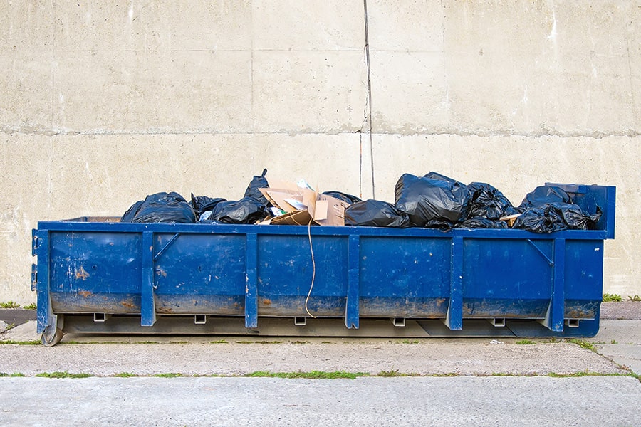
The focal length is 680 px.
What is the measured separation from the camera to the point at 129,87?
27.7 feet

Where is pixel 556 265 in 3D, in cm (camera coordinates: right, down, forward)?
(205, 45, 591)

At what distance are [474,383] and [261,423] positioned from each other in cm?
169

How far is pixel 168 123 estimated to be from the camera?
8.43 metres

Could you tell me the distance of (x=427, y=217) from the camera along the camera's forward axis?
19.1 feet

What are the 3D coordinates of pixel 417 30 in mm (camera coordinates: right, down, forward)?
(1242, -2334, 8680)

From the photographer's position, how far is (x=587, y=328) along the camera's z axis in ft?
20.8

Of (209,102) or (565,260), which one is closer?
(565,260)

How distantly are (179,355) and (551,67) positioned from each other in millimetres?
6026

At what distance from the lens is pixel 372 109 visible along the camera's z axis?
8.55m

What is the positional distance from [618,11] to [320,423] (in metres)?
7.25

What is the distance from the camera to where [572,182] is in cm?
863

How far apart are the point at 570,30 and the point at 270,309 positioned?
18.5 feet

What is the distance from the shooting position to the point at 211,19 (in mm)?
8523

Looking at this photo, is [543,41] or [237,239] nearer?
[237,239]

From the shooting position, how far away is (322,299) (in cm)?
592

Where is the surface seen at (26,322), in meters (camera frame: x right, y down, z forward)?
(-3.15, 1.17, 7.29)

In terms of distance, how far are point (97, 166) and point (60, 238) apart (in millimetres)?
2734

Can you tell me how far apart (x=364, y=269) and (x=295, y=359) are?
983 mm

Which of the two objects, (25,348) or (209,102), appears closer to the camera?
(25,348)

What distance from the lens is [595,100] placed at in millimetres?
8750
